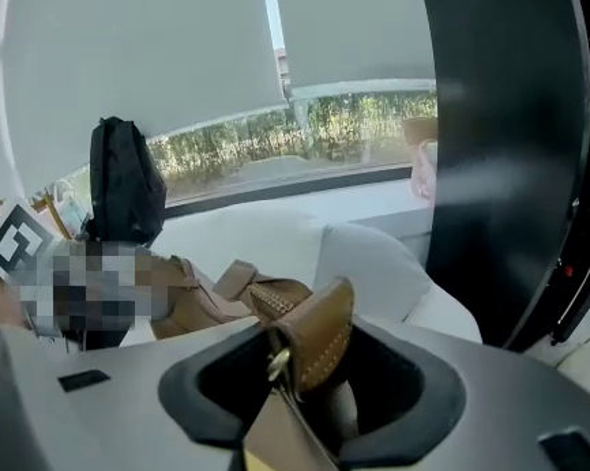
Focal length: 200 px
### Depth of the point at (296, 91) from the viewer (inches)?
23.5

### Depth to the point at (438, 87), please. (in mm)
341

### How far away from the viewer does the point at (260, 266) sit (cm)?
46.8

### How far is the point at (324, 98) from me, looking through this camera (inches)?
27.3

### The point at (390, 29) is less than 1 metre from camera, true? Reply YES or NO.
YES.

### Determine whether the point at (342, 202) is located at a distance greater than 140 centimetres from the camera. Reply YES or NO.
NO.

